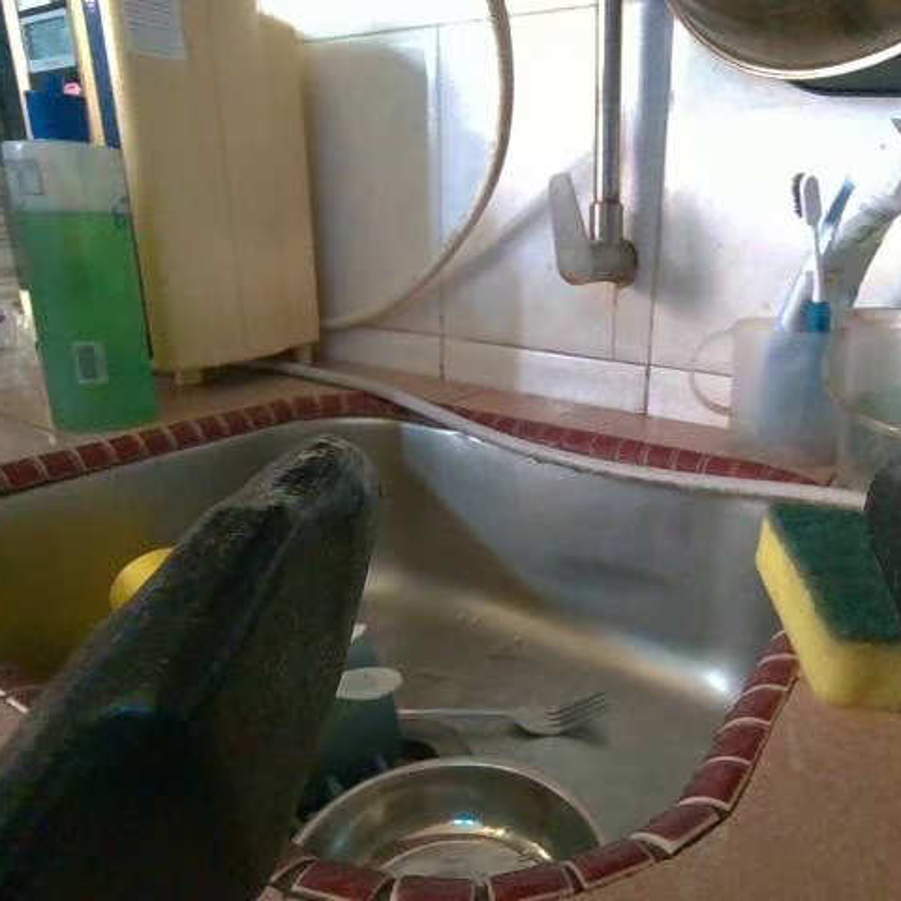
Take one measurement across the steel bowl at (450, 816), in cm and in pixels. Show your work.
Physical span: about 12.3 cm
Opposite edges: (326, 808), (593, 826)
Apparent span = sqrt((593 - 326)^2 + (826 - 808)^2) = 268 px
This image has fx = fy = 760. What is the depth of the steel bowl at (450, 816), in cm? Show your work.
Depth = focal length * physical span / apparent span = 760 * 12.3 / 268 = 34.9 cm
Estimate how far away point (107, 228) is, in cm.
45.3
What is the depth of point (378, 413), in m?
0.569
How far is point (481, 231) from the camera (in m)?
0.591
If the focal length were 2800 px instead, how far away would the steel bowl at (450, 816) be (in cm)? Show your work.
Depth = focal length * physical span / apparent span = 2800 * 12.3 / 268 = 128.5 cm
